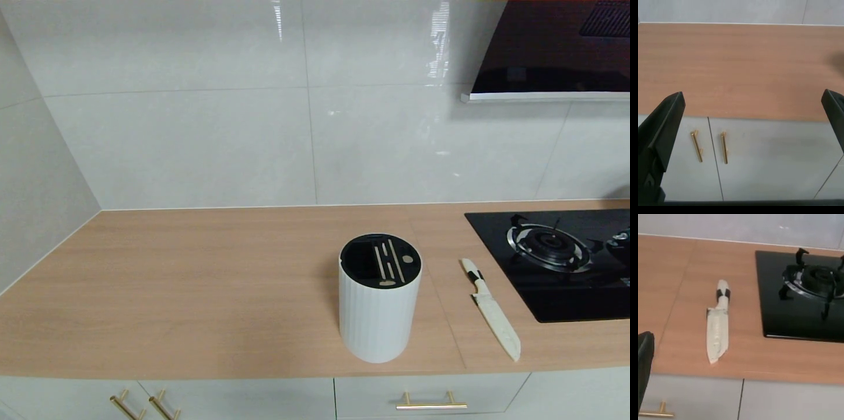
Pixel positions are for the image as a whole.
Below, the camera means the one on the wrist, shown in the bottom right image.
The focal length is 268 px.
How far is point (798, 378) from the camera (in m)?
0.488
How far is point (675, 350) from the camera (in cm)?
48.5
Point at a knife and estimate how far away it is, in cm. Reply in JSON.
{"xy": [718, 330], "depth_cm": 51.6}
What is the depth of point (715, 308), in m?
0.571
